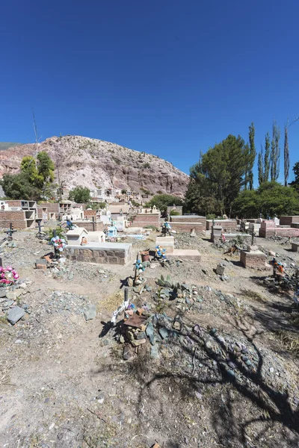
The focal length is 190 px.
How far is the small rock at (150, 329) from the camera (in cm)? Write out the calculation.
Endpoints: (149, 322), (149, 336)
True span ≈ 24.5 cm
Span in the image = 336 − 322 = 14 px
Depth = focal length × true span ÷ span in the image = 190 × 24.5 ÷ 14 = 332.5 cm
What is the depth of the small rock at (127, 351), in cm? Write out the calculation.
Endpoints: (127, 343), (127, 360)
True span ≈ 26.8 cm
Span in the image = 360 − 343 = 17 px
Depth = focal length × true span ÷ span in the image = 190 × 26.8 ÷ 17 = 299.5 cm
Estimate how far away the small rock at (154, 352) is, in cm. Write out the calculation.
Endpoints: (154, 345), (155, 358)
True span ≈ 21.2 cm
Span in the image = √((155 − 154)² + (358 − 345)²) = 13 px
Depth = focal length × true span ÷ span in the image = 190 × 21.2 ÷ 13 = 309.8 cm
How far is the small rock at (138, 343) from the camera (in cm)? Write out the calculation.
Endpoints: (130, 343), (145, 342)
True span ≈ 24.5 cm
Span in the image = √((145 − 130)² + (343 − 342)²) = 15 px
Depth = focal length × true span ÷ span in the image = 190 × 24.5 ÷ 15 = 310.3 cm
